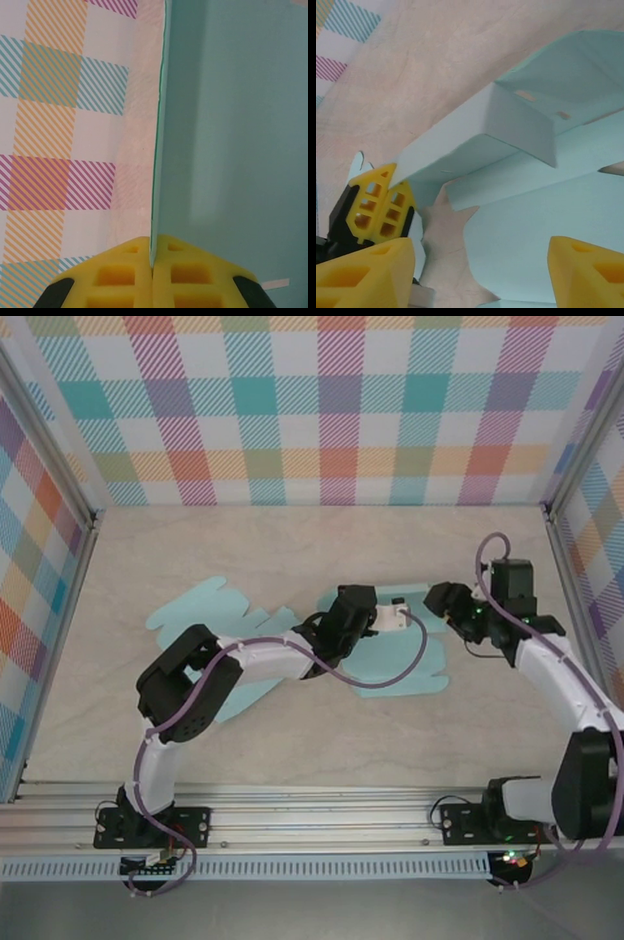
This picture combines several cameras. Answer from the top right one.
In the pointing direction, the distance still to close between the jaws and the paper box near 530,128 is 0.068 m.
With respect to the gripper tips, the lateral displacement of the paper box near 530,128 is 0.029 m right.
